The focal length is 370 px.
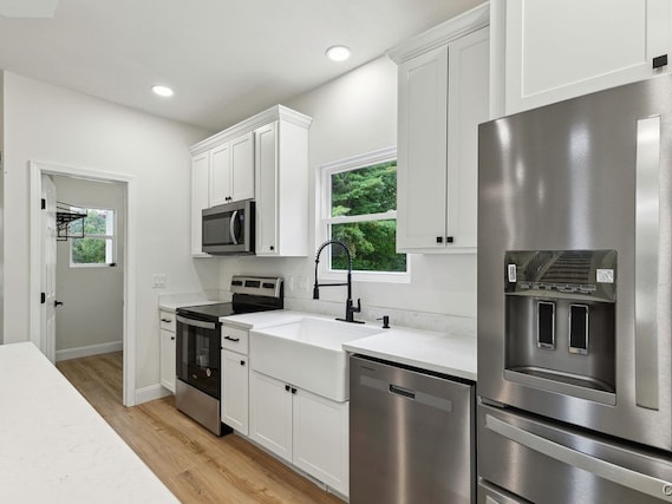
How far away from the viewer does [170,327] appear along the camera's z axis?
11.4 ft

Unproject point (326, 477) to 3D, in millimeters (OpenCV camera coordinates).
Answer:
(-53, 1244, 2017)

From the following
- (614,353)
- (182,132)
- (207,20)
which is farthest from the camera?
(182,132)

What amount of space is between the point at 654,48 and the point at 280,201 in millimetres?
2293

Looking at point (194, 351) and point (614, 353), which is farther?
point (194, 351)

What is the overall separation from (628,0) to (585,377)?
1.19 metres

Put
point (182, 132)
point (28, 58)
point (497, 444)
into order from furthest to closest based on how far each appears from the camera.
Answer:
point (182, 132), point (28, 58), point (497, 444)

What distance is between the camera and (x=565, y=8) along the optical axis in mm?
1287

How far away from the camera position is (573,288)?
3.70 feet

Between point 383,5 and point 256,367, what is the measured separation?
2.35 metres

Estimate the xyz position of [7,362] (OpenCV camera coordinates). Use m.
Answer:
(-1.36, 0.46, 1.49)

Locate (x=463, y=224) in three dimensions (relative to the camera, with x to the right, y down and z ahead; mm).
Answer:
(634, -135, 1831)

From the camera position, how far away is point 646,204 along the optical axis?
3.25 feet

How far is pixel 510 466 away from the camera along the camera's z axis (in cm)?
126

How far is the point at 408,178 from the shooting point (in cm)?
204

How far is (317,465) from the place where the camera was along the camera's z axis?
6.78ft

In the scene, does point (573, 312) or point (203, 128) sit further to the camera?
point (203, 128)

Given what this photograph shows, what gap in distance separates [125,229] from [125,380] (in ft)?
4.72

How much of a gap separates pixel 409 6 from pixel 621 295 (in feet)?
6.15

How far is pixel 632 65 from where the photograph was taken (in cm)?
117

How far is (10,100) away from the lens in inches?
109

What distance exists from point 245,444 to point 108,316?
3.81m
